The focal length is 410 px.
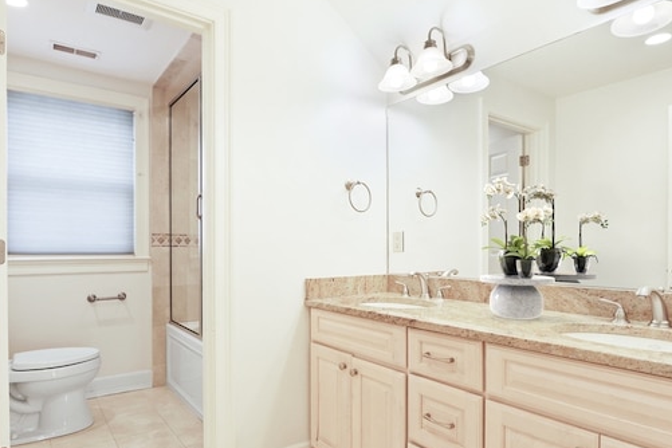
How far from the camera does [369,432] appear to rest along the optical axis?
5.38 ft

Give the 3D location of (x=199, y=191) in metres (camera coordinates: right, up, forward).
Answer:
(-0.97, 0.23, 2.84)

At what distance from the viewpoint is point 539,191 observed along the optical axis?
1.78 meters

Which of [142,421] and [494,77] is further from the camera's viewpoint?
[142,421]

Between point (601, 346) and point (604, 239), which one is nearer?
point (601, 346)

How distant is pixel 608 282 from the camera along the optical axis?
1.60 metres

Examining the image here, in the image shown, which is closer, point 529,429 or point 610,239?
point 529,429

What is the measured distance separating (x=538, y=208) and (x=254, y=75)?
134 centimetres

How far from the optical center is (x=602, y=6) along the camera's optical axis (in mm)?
1555

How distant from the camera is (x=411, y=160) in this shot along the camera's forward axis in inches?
92.1

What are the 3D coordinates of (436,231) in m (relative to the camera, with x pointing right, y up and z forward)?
(0.53, -0.04, 2.24)

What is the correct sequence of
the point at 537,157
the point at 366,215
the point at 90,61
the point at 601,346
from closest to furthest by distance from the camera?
the point at 601,346 → the point at 537,157 → the point at 366,215 → the point at 90,61

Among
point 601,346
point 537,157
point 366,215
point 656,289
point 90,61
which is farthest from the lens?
point 90,61

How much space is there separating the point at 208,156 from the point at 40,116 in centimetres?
191

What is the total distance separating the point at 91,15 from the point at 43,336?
2097 mm

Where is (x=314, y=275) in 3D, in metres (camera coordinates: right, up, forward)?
(-0.11, -0.26, 2.03)

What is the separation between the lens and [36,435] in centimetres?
219

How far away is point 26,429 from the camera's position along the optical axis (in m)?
2.22

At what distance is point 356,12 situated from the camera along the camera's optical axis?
7.04 feet

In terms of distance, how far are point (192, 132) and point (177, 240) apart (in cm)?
85

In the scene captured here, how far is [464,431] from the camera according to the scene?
4.31 feet

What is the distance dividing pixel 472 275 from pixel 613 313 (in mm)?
614

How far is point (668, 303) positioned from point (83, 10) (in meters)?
2.98
